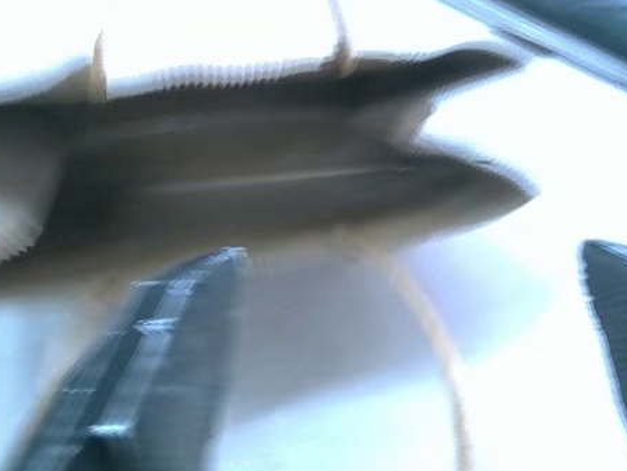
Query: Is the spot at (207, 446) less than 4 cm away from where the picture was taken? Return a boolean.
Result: False
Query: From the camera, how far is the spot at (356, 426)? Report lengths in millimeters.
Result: I'd estimate 179 mm.
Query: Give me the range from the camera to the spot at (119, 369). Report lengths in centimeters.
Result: It's roughly 6.7 cm from the lens.
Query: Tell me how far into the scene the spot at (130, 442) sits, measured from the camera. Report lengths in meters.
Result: It's about 0.062 m away.
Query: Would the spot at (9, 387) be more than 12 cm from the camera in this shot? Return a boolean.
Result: True
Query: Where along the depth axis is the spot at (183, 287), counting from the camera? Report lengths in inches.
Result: Its depth is about 3.1 in.
